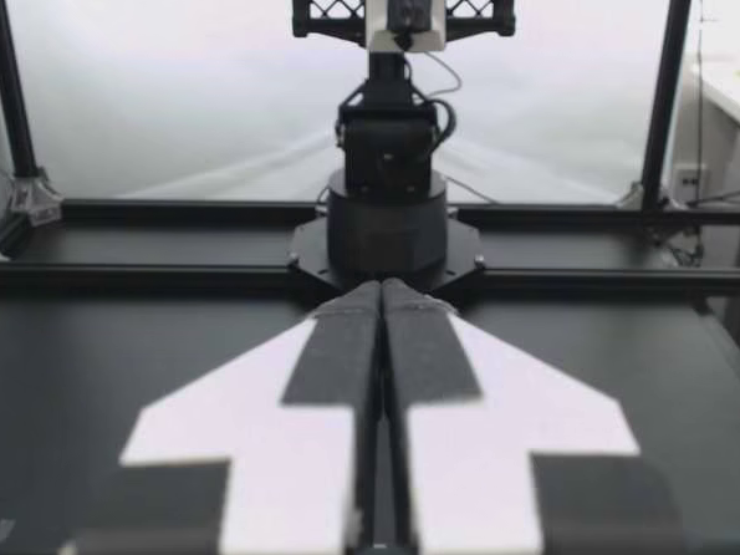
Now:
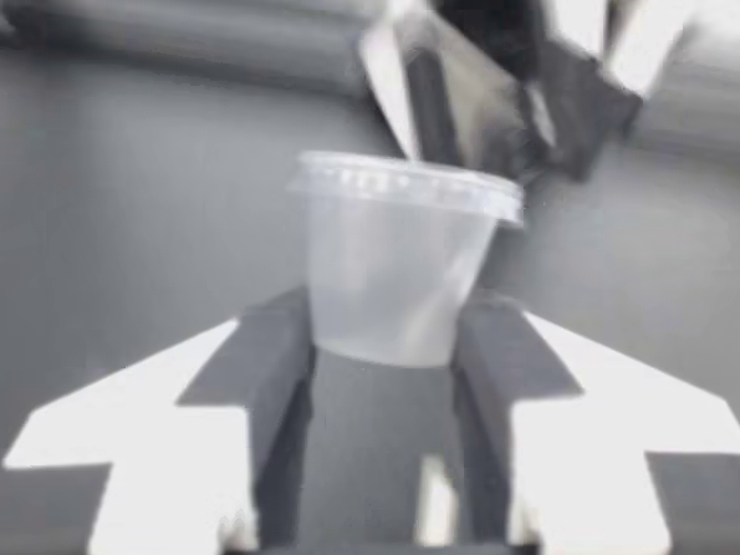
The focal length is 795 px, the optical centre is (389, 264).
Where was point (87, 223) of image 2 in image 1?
[103, 417]
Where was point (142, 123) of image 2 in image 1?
[125, 328]
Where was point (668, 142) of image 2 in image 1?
[522, 279]
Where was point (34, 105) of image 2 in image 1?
[38, 326]
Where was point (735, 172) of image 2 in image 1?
[572, 295]
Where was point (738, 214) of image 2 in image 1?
[574, 330]
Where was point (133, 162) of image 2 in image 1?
[126, 362]
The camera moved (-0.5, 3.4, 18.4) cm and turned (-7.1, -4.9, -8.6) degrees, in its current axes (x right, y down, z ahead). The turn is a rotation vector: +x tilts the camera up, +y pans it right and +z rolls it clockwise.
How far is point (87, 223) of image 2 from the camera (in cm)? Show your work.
In image 1: (103, 417)
Lens distortion: small
Without the rotation = (103, 417) rotated by (7.1, 4.9, 8.6) degrees = (169, 277)
Disparity in x = 169 - 87 = 82 px
Pixels from centre = 169 - 389 = -220 px
Depth = (focal length * move right - pixels from centre * move ahead) / disparity = (795 * (-0.5) - (-220) * 18.4) / 82 = (-397.5 - (-4048)) / 82 = 3650.5 / 82 = 44.5 cm
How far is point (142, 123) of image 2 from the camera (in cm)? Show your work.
In image 1: (125, 328)
Lens distortion: small
Without the rotation = (125, 328) rotated by (7.1, 4.9, 8.6) degrees = (199, 195)
Disparity in y = 195 - 123 = 72 px
Pixels from centre = 195 - 264 = -69 px
Depth = (focal length * move down - pixels from centre * move ahead) / disparity = (795 * 3.4 - (-69) * 18.4) / 72 = (2703 - (-1269.6)) / 72 = 3972.6 / 72 = 55.2 cm
